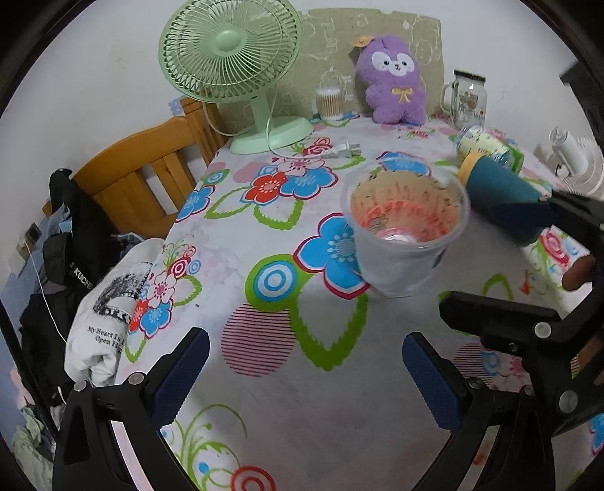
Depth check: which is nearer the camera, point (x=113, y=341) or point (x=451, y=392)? point (x=451, y=392)
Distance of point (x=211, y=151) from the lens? around 491 mm
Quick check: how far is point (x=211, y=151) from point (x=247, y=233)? around 390 mm
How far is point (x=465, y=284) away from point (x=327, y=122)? around 437 mm
